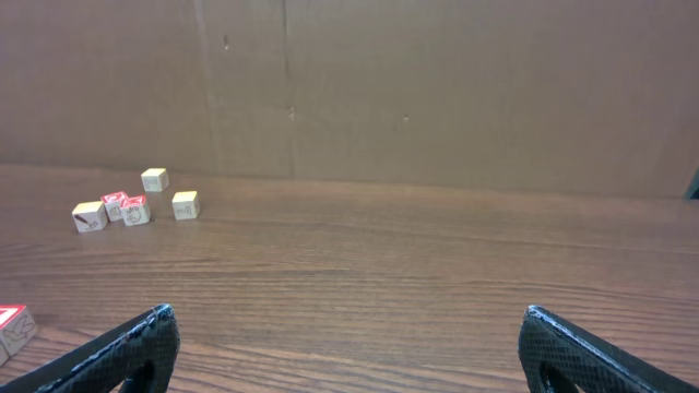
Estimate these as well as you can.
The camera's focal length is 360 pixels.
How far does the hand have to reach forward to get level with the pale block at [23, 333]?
15.6cm
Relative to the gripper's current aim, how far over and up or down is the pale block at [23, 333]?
left: 28.4cm, then down: 16.7cm
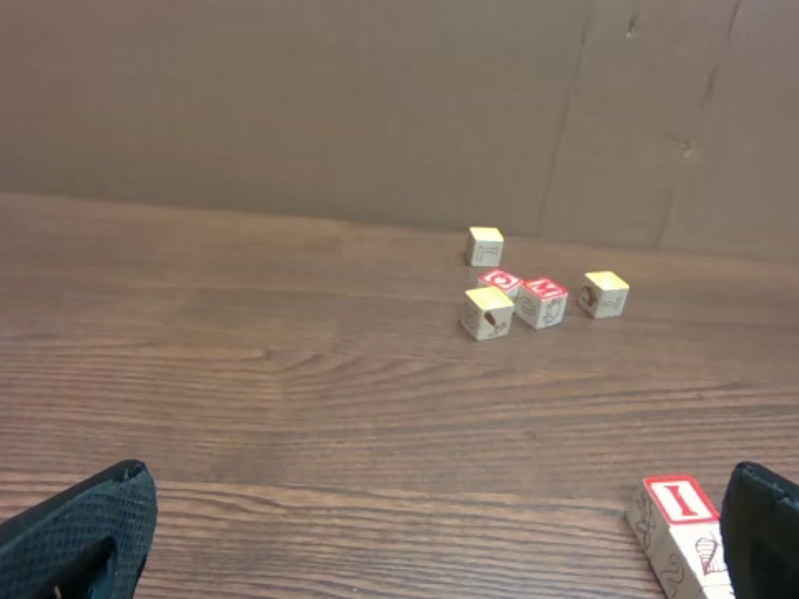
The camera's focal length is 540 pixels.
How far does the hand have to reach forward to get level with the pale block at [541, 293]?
33.5cm
